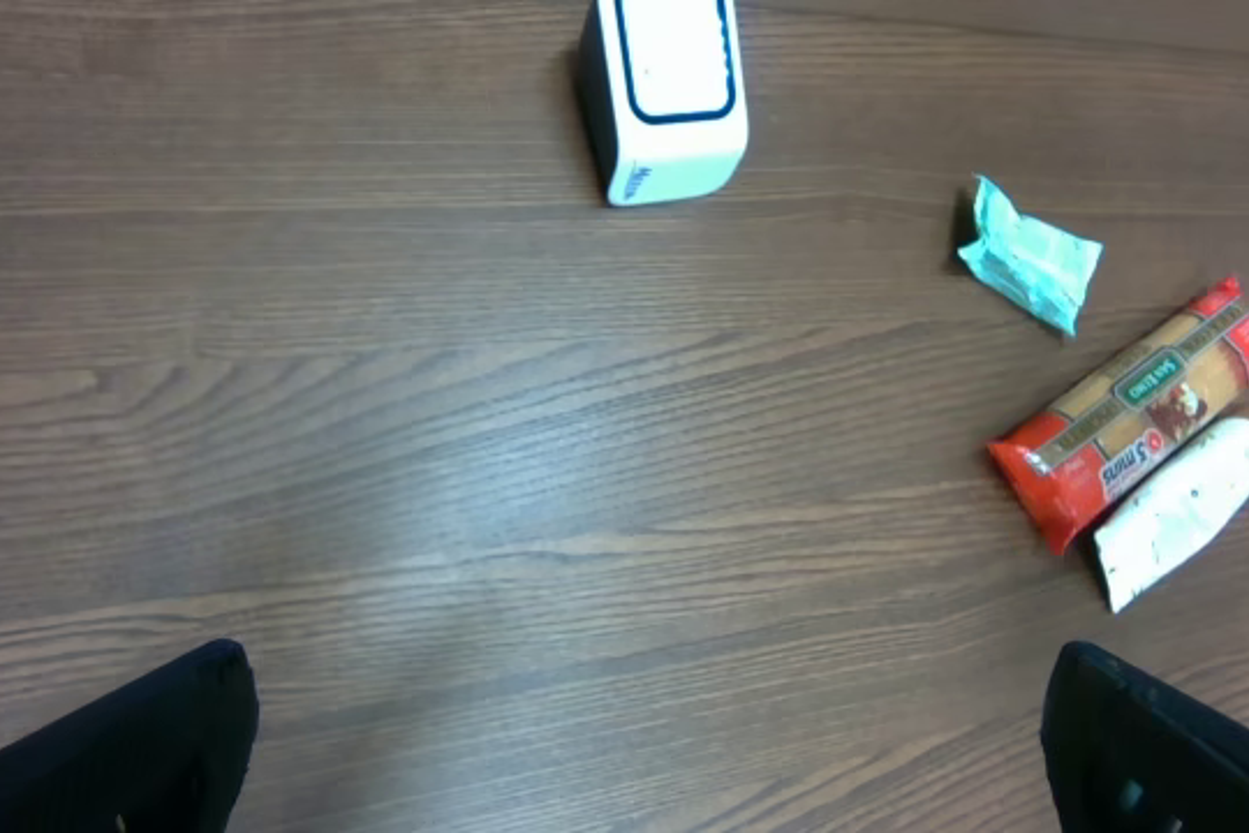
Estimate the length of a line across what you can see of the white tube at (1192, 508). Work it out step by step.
Actual size ≈ 6.2 cm
Endpoints: (1159, 472), (1215, 533)
Size in pixels = √((1215 − 1159)² + (533 − 472)²) = 83 px
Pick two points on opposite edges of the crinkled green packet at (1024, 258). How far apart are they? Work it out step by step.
Actual size ≈ 6.2 cm
Endpoints: (1004, 295), (1044, 225)
Size in pixels = √((1044 − 1004)² + (295 − 225)²) = 81 px
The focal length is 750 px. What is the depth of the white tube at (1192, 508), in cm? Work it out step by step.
Distance from the camera = focal length × actual size / size in pixels = 750 × 6.2 / 83 = 56.0 cm
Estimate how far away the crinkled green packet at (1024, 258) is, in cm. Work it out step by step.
Distance from the camera = focal length × actual size / size in pixels = 750 × 6.2 / 81 = 57.4 cm
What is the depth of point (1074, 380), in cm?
59.2
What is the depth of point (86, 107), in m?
0.416
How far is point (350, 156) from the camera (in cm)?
45.5
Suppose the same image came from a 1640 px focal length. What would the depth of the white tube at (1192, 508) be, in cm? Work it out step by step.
Distance from the camera = focal length × actual size / size in pixels = 1640 × 6.2 / 83 = 122.5 cm
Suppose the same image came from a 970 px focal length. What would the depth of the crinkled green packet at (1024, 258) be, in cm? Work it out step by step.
Distance from the camera = focal length × actual size / size in pixels = 970 × 6.2 / 81 = 74.2 cm
